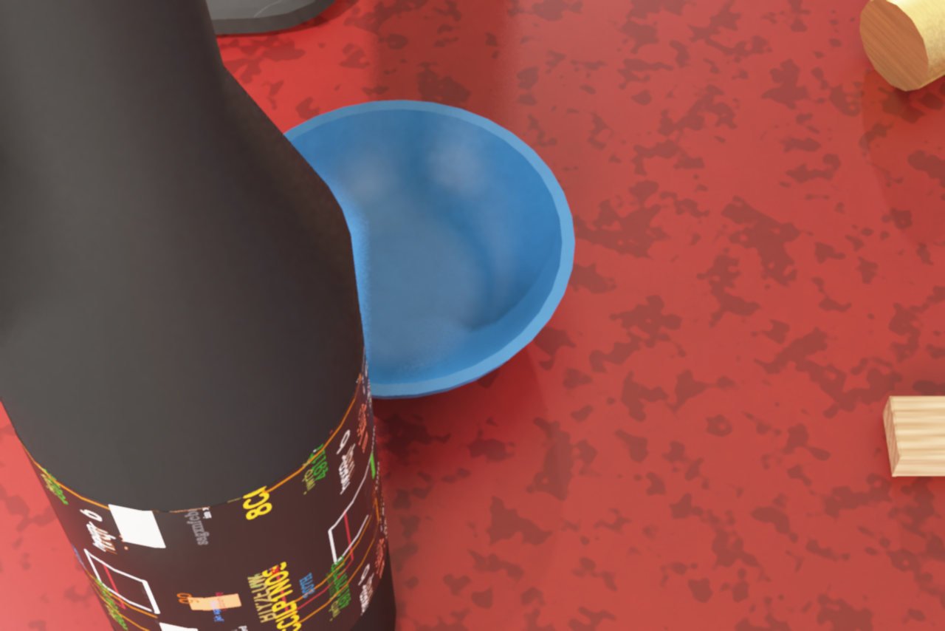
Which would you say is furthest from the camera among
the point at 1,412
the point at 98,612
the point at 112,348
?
the point at 1,412

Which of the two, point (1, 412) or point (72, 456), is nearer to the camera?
point (72, 456)

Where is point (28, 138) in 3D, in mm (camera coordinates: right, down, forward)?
(-56, -22, 208)

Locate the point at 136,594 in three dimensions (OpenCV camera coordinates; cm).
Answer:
(-5.9, 4.9, 29.3)

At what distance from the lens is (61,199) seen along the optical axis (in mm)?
217

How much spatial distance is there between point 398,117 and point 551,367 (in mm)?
75

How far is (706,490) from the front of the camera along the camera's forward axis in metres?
0.390

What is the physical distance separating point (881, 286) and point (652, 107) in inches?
3.15

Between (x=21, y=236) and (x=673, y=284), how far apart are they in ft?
0.742

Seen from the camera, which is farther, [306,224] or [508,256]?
[508,256]

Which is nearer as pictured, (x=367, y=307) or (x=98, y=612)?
(x=98, y=612)

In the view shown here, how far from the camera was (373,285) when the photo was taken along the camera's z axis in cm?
41.7

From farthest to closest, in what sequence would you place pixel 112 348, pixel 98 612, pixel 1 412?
1. pixel 1 412
2. pixel 98 612
3. pixel 112 348

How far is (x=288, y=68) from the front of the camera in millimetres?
461

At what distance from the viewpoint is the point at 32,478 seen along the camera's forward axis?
39.3 cm

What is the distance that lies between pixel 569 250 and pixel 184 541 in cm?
15.3

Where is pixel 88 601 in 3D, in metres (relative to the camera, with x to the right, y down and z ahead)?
(-0.087, 0.064, 0.376)

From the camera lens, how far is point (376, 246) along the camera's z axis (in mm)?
423

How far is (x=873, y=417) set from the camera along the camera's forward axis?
1.312ft

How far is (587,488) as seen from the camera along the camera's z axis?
39.0 cm

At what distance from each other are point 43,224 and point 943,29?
0.288 metres

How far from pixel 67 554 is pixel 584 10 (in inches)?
8.21

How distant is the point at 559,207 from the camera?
0.403 meters
